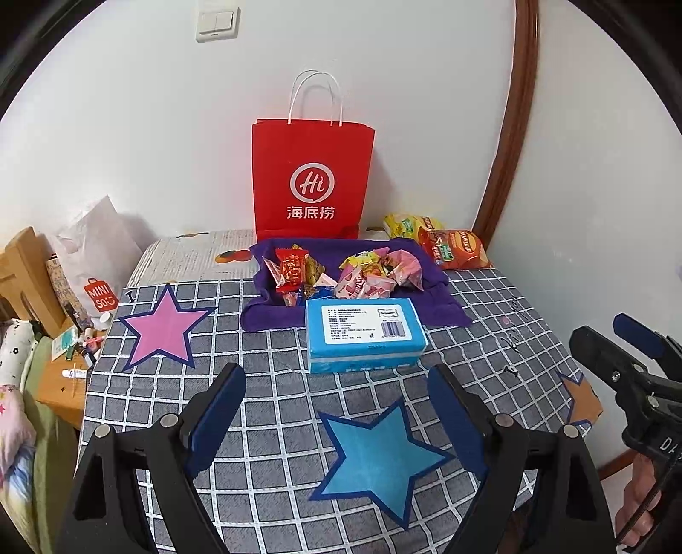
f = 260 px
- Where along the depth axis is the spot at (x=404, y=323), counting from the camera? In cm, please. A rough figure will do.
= 35
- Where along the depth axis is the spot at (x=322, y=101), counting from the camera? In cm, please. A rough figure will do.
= 45
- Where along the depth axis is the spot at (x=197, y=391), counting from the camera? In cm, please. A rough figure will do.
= 29
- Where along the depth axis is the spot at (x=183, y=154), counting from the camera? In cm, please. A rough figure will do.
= 45
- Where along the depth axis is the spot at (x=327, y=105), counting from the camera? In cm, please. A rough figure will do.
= 46
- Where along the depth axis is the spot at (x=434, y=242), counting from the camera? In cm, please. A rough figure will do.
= 56
